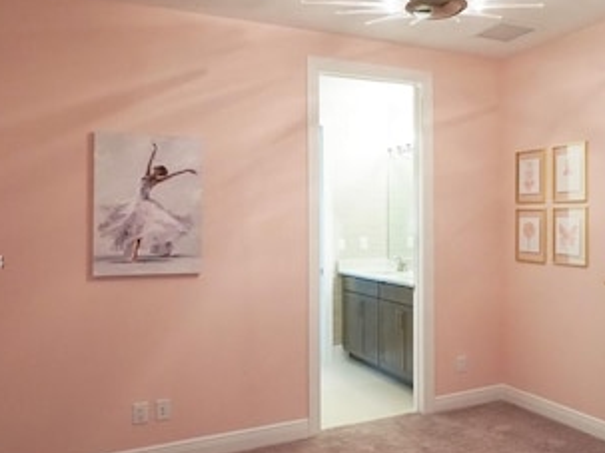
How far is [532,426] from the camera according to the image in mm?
3678

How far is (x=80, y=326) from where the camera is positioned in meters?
3.37

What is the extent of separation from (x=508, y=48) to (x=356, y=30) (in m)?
1.20

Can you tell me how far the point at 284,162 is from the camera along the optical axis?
12.4ft

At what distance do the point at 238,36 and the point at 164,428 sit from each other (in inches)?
96.3

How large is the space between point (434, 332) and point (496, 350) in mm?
618

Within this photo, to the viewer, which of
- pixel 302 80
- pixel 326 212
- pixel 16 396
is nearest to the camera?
pixel 16 396

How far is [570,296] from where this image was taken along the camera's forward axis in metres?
3.71

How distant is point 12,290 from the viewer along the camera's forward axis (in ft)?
10.7

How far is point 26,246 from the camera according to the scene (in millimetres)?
3305

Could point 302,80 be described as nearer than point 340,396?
Yes

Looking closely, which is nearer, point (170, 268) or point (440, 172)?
point (170, 268)

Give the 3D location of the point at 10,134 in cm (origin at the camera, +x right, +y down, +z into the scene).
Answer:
(-151, -47, 330)

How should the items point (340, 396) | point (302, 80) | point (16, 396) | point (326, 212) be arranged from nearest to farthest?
point (16, 396), point (302, 80), point (340, 396), point (326, 212)

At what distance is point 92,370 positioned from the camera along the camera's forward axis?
338 cm

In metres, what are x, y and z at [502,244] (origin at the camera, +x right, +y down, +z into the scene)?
(1.63, 0.15, 4.36)

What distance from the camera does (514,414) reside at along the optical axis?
12.9 ft

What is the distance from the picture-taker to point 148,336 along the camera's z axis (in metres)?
3.47

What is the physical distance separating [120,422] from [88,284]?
2.68 ft

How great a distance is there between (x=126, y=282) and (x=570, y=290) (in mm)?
2896

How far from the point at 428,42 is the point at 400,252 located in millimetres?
2686

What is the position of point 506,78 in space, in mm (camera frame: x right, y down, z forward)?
(1634, -1172, 4364)

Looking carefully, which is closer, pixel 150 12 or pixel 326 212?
pixel 150 12
